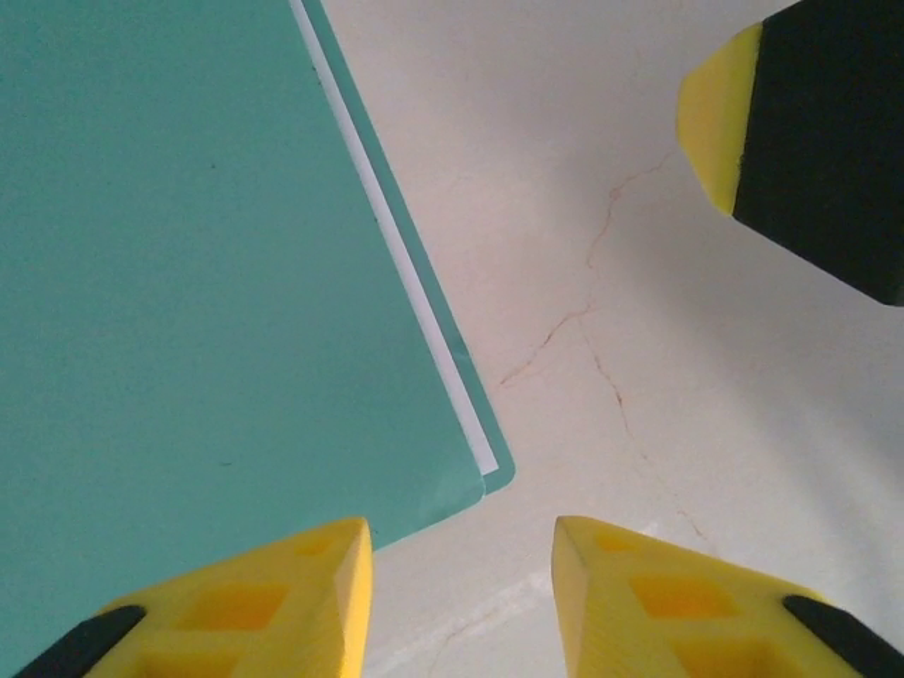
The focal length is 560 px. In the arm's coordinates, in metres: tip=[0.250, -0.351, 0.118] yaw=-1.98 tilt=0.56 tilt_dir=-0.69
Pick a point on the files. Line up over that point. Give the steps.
Files: at (410, 304)
Where the gripper would land: (413, 467)
Error right in the picture: about -0.001 m
Error up in the picture: about 0.055 m
Picture right, in the arm's axes = (cos(yaw), sin(yaw)) = (cos(-1.98), sin(-1.98)) = (-0.398, -0.917)
Picture up, in the arm's axes = (-sin(yaw), cos(yaw)) = (0.917, -0.398)
Move = error right * picture right + error up * picture up = -0.001 * (-0.398, -0.917) + 0.055 * (0.917, -0.398) = (0.051, -0.021) m
New position = tip + move = (0.250, -0.351) + (0.051, -0.021) = (0.301, -0.372) m
Length of the move = sqrt(0.051^2 + (-0.021)^2) = 0.055 m
Already lined up (within 0.02 m)? 0.055 >= 0.02, so no
